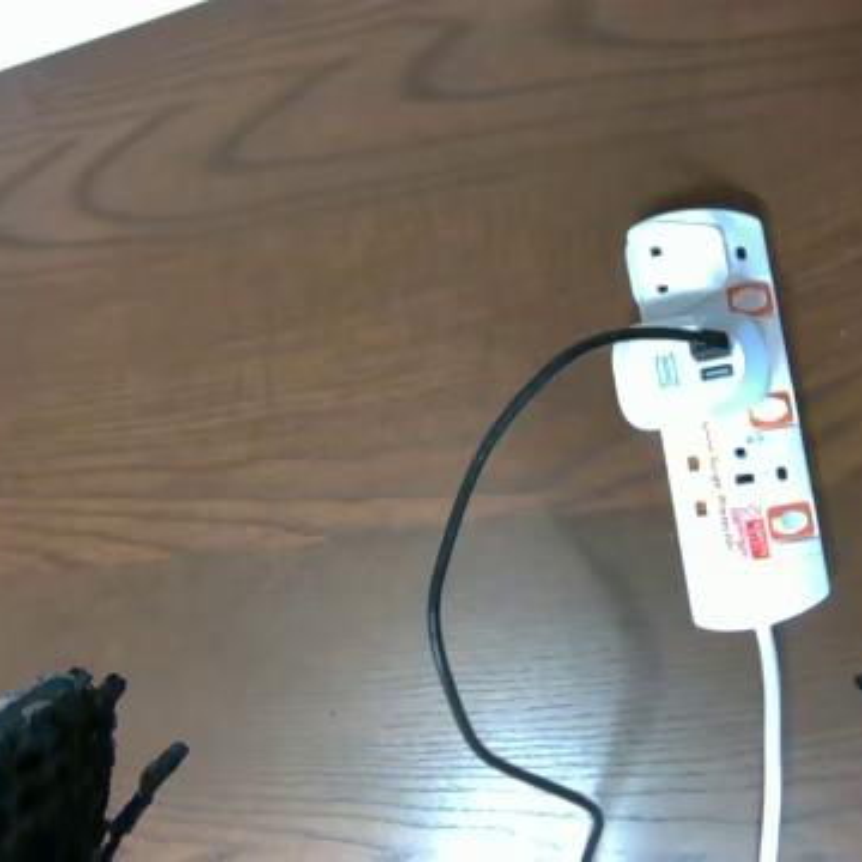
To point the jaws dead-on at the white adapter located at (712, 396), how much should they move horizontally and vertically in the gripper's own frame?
Right 10.8 cm / down 6.2 cm.
